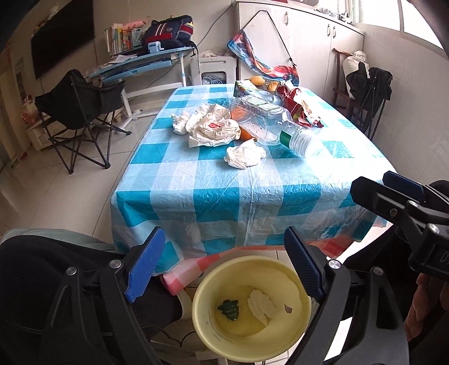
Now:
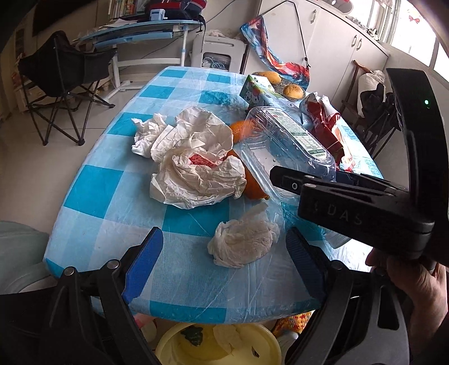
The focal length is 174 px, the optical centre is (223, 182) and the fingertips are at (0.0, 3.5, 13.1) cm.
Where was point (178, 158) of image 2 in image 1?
[202, 125]
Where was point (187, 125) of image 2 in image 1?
[203, 113]
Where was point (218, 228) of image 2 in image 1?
[228, 148]
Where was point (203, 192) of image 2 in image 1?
[218, 138]
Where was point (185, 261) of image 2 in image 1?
[212, 169]
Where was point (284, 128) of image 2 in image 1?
[252, 104]
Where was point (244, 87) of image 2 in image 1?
[235, 90]
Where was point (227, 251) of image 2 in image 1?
[235, 158]
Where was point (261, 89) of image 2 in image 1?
[245, 88]
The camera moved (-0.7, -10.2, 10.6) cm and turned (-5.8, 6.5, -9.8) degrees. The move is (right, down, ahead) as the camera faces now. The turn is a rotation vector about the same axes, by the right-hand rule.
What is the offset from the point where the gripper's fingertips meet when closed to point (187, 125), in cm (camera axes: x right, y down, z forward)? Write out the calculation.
In image 1: (203, 113)
Lens distortion: too large to triangulate
Depth by eye ≈ 16.7 cm
Right of the camera ≈ -3.7 cm
Down from the camera ≈ -5.7 cm
From the fingertips = (right, down, depth) − fingertips = (-3.7, -5.7, 16.7) − (0.0, 3.5, 13.1) = (-3.7, -9.2, 3.6) cm
If I closed now, would that point be between the fingertips? no
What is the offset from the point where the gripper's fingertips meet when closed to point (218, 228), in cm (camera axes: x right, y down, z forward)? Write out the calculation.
In image 1: (228, 148)
Lens distortion: small
Corrected for the turn = (228, 148) rotated by (5.8, -6.5, 9.8) degrees = (216, 129)
Shift in y = 129 − 228 = -99 px
Pixels from centre = 129 − 182 = -53 px
Depth = (focal length × move down − pixels from centre × move ahead) ÷ shift = (174 × (-10.2) − (-53) × 10.6) ÷ (-99) = (-1774.8 − (-561.8)) ÷ (-99) = -1213 ÷ (-99) = 12.3 cm
Right of the camera = (x − centre x) × depth ÷ focal length = (218 − 223) × 12.3 ÷ 174 = -0.4 cm
Down from the camera = (y − centre y) × depth ÷ focal length = (228 − 182) × 12.3 ÷ 174 = 3.3 cm
From the fingertips = (right, down, depth) − fingertips = (-0.4, 3.3, 12.3) − (0.0, 3.5, 13.1) = (-0.4, -0.2, -0.8) cm
If I closed now, would that point be between the fingertips? yes
